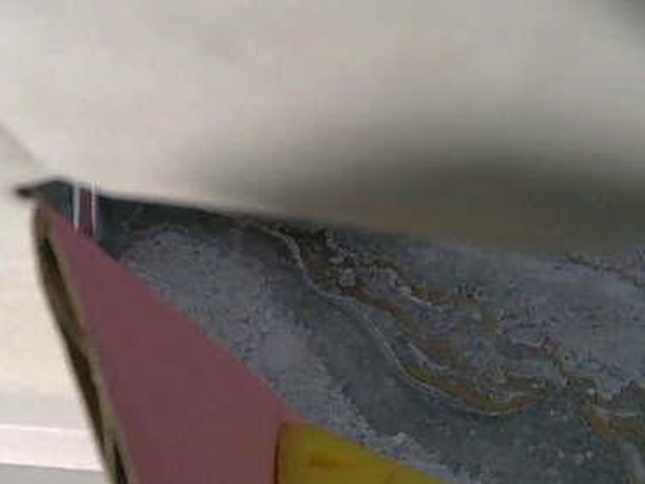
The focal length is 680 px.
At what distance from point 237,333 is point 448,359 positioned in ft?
0.194

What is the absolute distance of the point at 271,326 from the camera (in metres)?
0.197

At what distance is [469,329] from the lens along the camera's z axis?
0.618 feet

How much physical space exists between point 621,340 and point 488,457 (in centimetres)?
4.6

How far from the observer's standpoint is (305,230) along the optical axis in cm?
21.2

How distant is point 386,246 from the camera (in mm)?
205

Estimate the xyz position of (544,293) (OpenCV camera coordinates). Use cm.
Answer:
(6.0, 1.4, 19.1)

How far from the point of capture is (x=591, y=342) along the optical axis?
182 millimetres

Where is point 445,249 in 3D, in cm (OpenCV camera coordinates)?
(3.5, 0.2, 20.1)

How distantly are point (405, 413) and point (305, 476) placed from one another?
104mm

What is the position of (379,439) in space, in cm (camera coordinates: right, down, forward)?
(1.4, 5.0, 17.6)

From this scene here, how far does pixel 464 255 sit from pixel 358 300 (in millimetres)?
33

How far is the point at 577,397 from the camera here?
0.575 feet

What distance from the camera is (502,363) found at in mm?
182

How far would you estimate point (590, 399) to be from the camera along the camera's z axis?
0.573 ft

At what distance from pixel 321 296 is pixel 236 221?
1.56 inches

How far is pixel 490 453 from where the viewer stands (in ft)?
0.561

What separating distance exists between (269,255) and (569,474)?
99 mm
